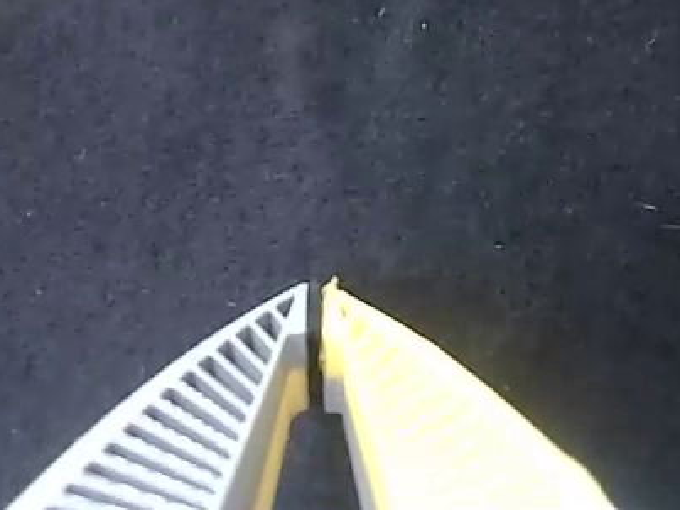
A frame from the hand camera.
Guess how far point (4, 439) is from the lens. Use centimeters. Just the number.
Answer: 15.2
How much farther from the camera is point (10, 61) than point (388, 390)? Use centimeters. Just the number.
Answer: 4.6
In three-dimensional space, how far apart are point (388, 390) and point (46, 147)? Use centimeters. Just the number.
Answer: 8.7
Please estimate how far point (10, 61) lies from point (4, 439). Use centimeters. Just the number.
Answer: 7.3
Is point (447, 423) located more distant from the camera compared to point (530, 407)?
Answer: no
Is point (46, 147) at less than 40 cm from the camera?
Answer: yes
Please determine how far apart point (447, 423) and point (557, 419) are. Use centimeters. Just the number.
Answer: 4.6
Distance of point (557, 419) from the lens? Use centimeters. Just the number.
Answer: 13.6
